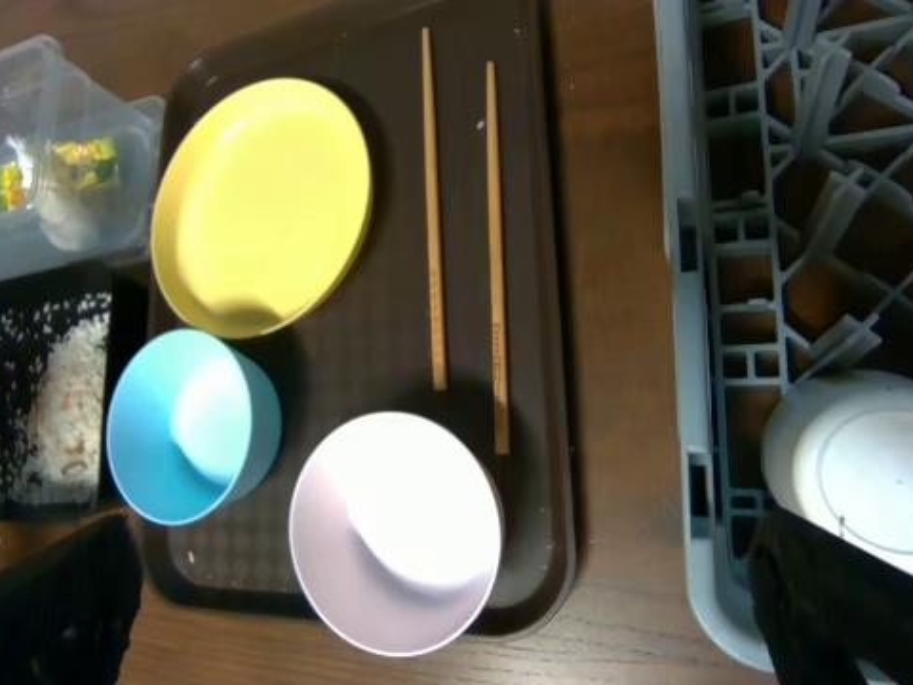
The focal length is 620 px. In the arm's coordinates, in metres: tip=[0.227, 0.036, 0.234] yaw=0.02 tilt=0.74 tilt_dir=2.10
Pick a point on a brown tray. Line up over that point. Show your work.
Brown tray: at (347, 360)
Spot straight below the gripper: (626, 498)
Offset right in the image ≈ -0.166 m
Offset up in the image ≈ 0.080 m
Image right, in the arm's axes = (cos(yaw), sin(yaw)) = (cos(0.02), sin(0.02)) = (1.000, 0.020)
Image up, in the arm's axes = (-sin(yaw), cos(yaw)) = (-0.020, 1.000)
Move = offset right × image right + offset up × image up = -0.166 × (1.000, 0.020) + 0.080 × (-0.020, 1.000) = (-0.168, 0.077) m
Goal = tip + move = (0.227, 0.036) + (-0.168, 0.077) = (0.059, 0.113) m
Length of the move = √((-0.168)² + 0.077²) = 0.185 m
Lined up before the move (within 0.02 m)? 0.185 ≥ 0.02, so no
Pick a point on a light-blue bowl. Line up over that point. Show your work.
Light-blue bowl: at (194, 411)
Spot straight below the gripper: (626, 498)
Offset right in the image ≈ -0.285 m
Offset up in the image ≈ 0.050 m
Image right, in the arm's axes = (cos(yaw), sin(yaw)) = (cos(0.02), sin(0.02)) = (1.000, 0.020)
Image up, in the arm's axes = (-sin(yaw), cos(yaw)) = (-0.020, 1.000)
Move = offset right × image right + offset up × image up = -0.285 × (1.000, 0.020) + 0.050 × (-0.020, 1.000) = (-0.286, 0.044) m
Goal = tip + move = (0.227, 0.036) + (-0.286, 0.044) = (-0.059, 0.080) m
Length of the move = √((-0.286)² + 0.044²) = 0.289 m
Lined up before the move (within 0.02 m)? 0.289 ≥ 0.02, so no
